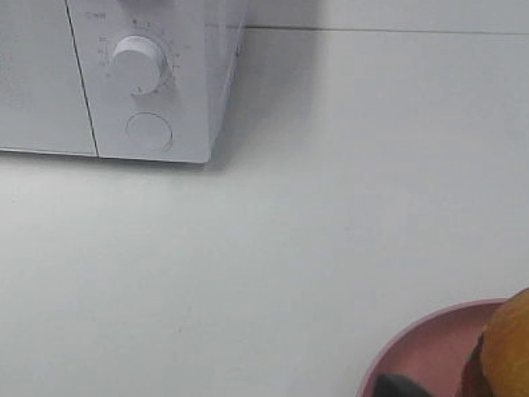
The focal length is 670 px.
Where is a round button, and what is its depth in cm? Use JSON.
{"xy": [148, 128], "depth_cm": 51.4}
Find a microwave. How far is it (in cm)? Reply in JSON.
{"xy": [71, 51], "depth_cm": 47.6}
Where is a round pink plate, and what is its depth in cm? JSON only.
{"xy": [430, 352], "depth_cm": 38.9}
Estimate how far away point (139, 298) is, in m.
0.457
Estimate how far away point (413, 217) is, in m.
0.491
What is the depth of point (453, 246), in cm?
46.7
